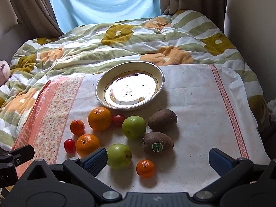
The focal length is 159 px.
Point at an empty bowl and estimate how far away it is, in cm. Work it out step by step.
Pixel: (130, 74)
Opposite edges: (95, 91), (164, 81)
Size in the image = √((164 - 95)² + (91 - 81)²) = 70 px
Real size ≈ 19.7 cm
Distance = focal length × real size / size in the image = 159 × 19.7 / 70 = 44.7 cm
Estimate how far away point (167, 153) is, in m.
0.330
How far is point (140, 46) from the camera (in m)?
0.908
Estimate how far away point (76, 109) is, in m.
0.432
